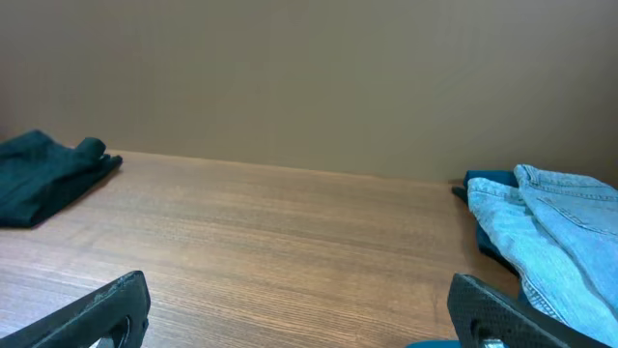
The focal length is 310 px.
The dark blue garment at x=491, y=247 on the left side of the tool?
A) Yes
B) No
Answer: B
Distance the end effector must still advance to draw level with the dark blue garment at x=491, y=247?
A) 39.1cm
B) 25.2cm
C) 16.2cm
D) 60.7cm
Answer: B
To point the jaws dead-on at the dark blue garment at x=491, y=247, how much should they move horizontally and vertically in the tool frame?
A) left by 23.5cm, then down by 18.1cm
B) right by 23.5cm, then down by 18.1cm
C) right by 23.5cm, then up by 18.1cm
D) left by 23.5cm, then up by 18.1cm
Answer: B
